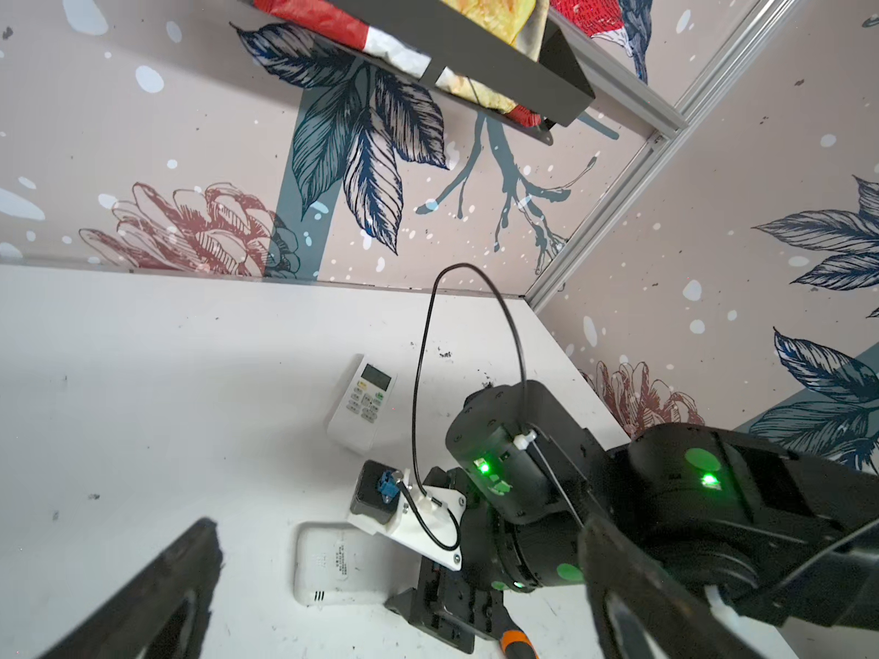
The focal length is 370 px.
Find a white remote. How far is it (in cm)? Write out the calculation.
Position in the image: (353, 422)
Edge pixels: (343, 395), (380, 413)
Apparent span = √((380 - 343)² + (413 - 395)²) = 41 px
Actual span ≈ 5.0 cm
Distance = focal length × actual span / apparent span = 370 × 5.0 / 41 = 45.1 cm
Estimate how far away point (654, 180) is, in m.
0.72
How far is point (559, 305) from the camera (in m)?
0.90
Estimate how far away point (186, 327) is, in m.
0.44
